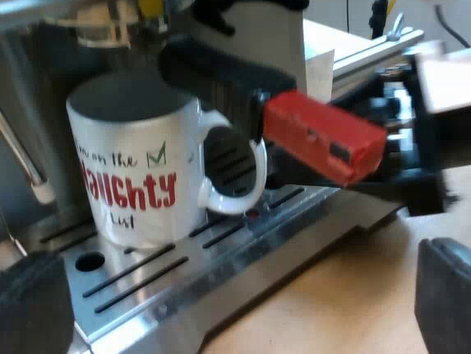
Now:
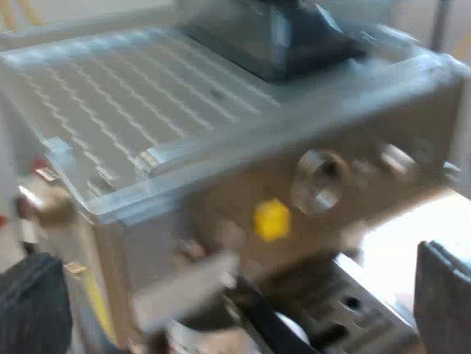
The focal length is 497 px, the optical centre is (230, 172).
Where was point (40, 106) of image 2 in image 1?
out of view
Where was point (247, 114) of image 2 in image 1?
out of view
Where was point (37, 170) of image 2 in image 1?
out of view
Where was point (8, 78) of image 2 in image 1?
out of view
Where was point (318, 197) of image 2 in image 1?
out of view
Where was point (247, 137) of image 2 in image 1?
out of view
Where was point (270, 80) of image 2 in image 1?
out of view
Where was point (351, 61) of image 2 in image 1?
out of view
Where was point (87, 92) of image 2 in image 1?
out of view
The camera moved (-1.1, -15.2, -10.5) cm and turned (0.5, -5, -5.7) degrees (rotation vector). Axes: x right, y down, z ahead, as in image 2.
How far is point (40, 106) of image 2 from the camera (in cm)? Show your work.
In image 1: out of view, so can't triangulate
Depth ≈ 32.3 cm
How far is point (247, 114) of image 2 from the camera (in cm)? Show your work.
In image 1: out of view, so can't triangulate
Depth ≈ 31.7 cm
